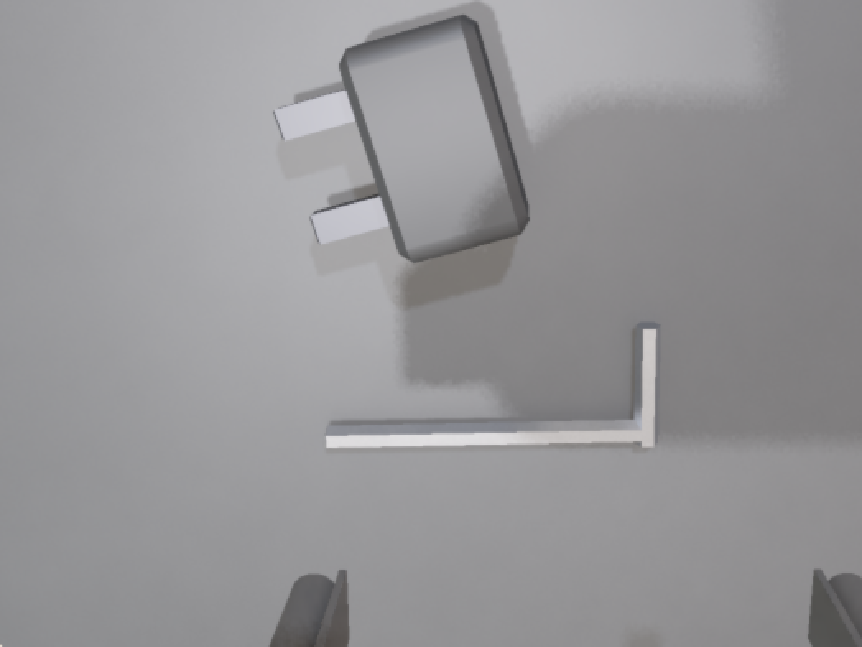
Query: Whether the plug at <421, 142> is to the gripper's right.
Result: no
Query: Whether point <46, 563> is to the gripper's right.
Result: no
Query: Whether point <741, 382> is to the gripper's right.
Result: yes
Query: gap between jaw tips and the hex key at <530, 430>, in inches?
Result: around 3.0 in
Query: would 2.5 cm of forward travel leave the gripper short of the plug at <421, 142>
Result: yes
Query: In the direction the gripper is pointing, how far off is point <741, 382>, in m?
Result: around 0.079 m
